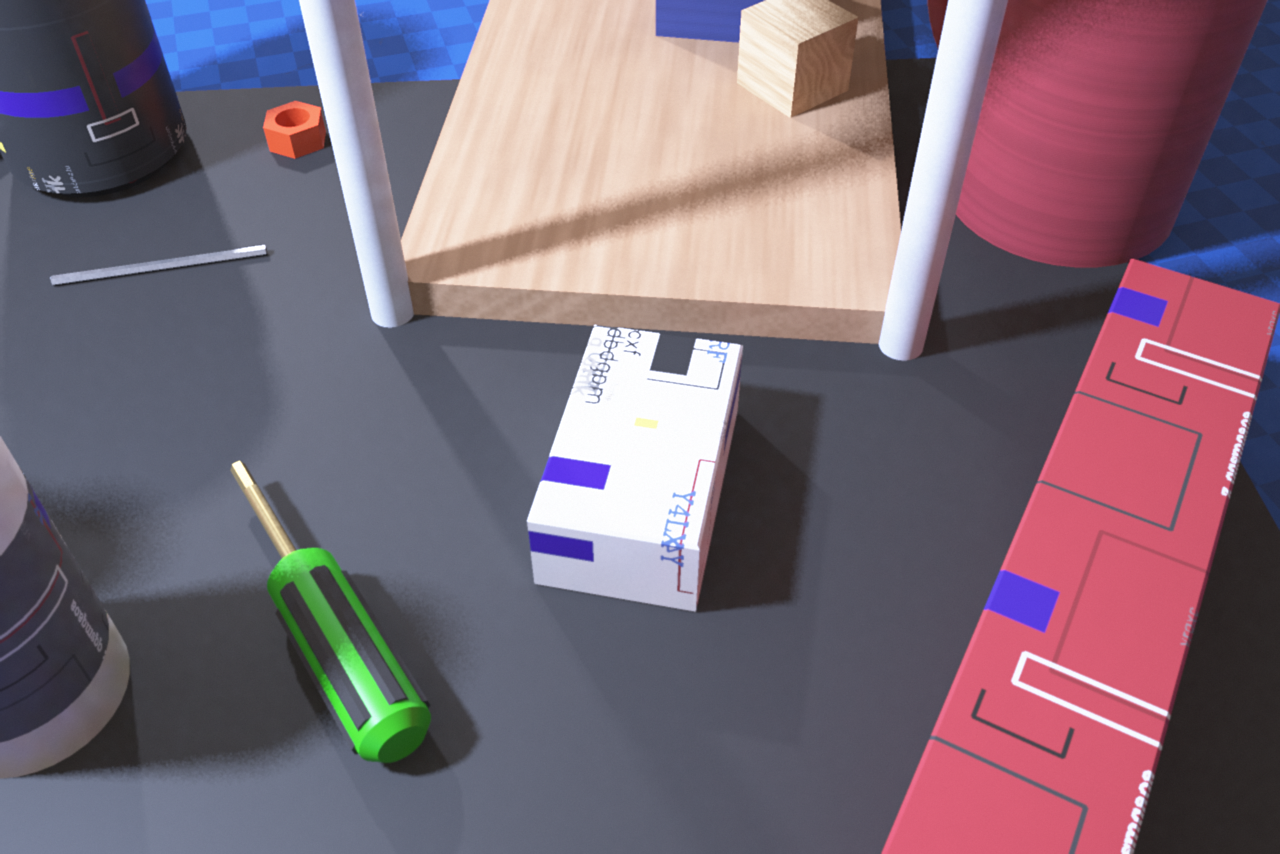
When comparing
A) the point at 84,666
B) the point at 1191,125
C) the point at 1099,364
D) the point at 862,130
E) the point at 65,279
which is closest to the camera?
the point at 84,666

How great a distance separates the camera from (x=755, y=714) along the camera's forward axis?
27.3cm

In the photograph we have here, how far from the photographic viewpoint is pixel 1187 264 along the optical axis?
0.386 m

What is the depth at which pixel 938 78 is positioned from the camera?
0.288m

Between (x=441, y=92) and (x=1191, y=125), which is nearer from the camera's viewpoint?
(x=1191, y=125)

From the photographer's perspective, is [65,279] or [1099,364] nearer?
[1099,364]

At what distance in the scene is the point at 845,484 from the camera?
1.050 ft

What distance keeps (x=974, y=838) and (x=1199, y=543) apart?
88 millimetres

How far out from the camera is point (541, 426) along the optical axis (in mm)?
335

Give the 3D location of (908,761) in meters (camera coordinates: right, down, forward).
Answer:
(0.061, 0.076, 0.265)

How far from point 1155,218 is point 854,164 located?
3.84 inches

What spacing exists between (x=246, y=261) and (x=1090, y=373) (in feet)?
0.861

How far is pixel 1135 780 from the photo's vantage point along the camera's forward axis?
213 mm

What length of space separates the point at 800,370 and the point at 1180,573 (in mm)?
133

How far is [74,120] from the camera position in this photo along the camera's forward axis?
381mm

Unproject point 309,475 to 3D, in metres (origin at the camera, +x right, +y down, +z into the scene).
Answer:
(-0.091, 0.013, 0.322)

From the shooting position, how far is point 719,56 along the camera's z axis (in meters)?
0.446
